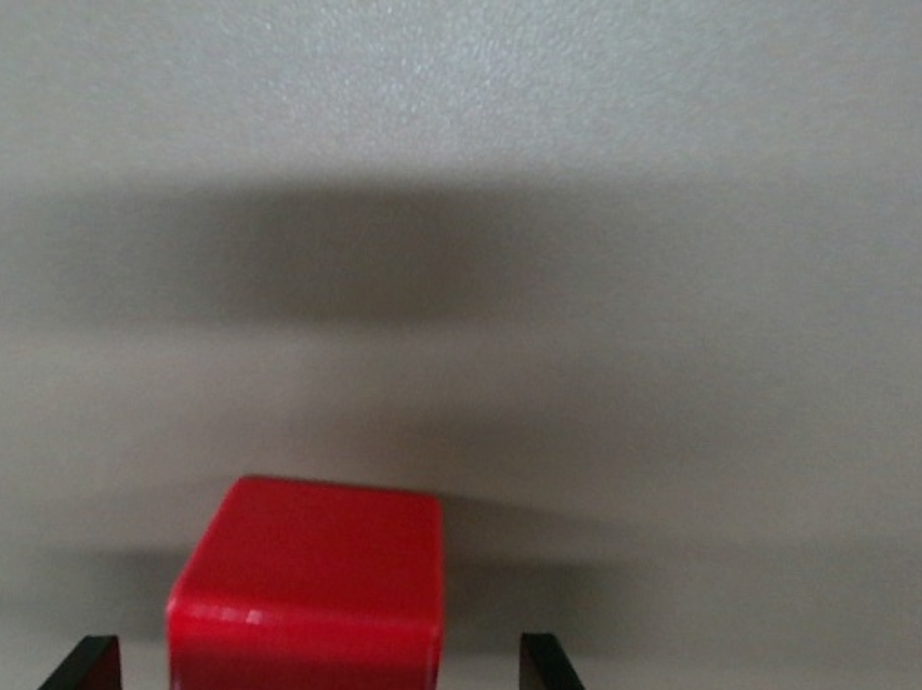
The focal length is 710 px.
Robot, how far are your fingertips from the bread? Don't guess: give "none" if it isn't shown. none
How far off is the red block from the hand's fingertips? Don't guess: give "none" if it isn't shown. About 5 cm.
